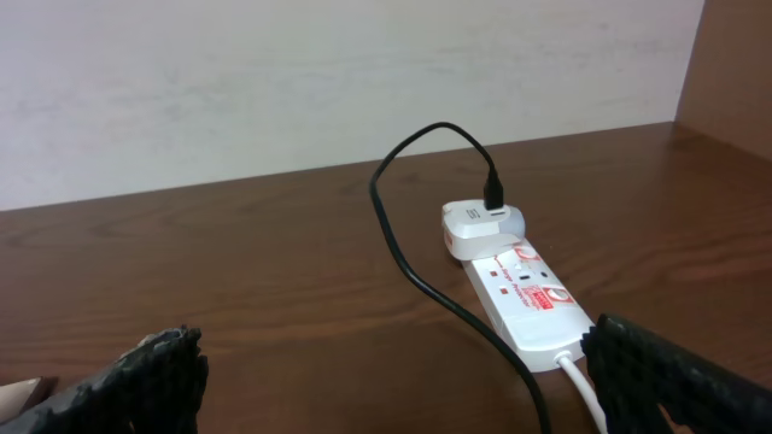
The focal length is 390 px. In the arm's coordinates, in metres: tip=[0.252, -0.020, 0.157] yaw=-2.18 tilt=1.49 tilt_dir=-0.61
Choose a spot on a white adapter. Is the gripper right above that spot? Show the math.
White adapter: at (481, 226)
Spot straight below the gripper: below the picture
Gap right in the picture ~ 0.076 m
Gap up in the picture ~ 0.226 m
Picture right, in the arm's axes = (cos(yaw), sin(yaw)) = (cos(-2.18), sin(-2.18)) = (-0.572, -0.820)
Picture up, in the arm's axes = (-sin(yaw), cos(yaw)) = (0.820, -0.572)
Move = gap right * picture right + gap up * picture up = 0.076 * (-0.572, -0.820) + 0.226 * (0.820, -0.572) = (0.142, -0.192) m
Target = tip + move = (0.252, -0.020) + (0.142, -0.192) = (0.394, -0.212) m
Length of the move = sqrt(0.142**2 + (-0.192)**2) = 0.239 m
Lined up (within 0.02 m)? 0.239 >= 0.02, so no
